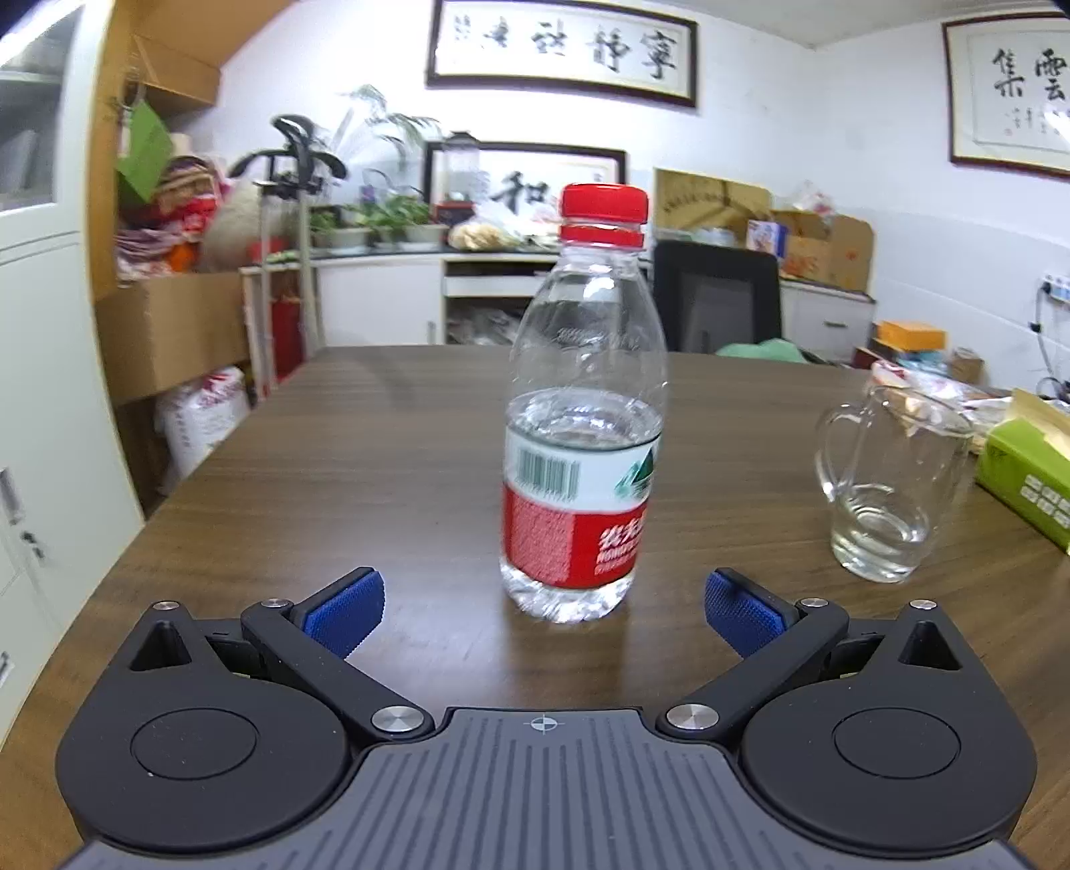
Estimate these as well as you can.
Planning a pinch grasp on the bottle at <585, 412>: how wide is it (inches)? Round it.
2 in
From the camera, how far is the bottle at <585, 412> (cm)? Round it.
17 cm
